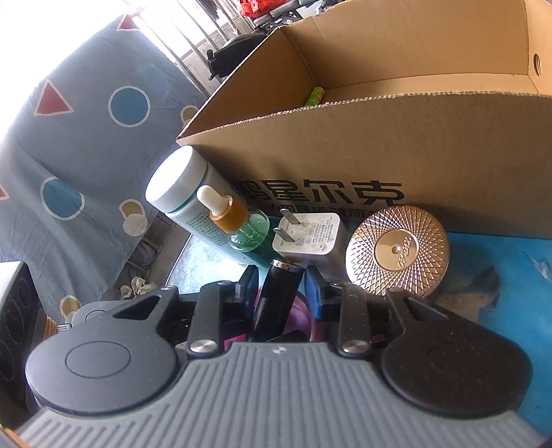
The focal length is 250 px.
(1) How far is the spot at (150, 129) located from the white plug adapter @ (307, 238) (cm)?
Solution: 125.5 centimetres.
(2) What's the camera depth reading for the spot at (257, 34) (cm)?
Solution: 94.8 centimetres.
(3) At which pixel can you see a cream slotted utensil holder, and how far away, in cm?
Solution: Not in the image.
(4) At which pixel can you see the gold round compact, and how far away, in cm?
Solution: (397, 250), 12.3 centimetres
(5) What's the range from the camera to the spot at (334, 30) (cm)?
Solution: 25.3 centimetres.
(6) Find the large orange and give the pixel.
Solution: Not visible.
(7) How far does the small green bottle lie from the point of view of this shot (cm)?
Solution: 31.5 centimetres.
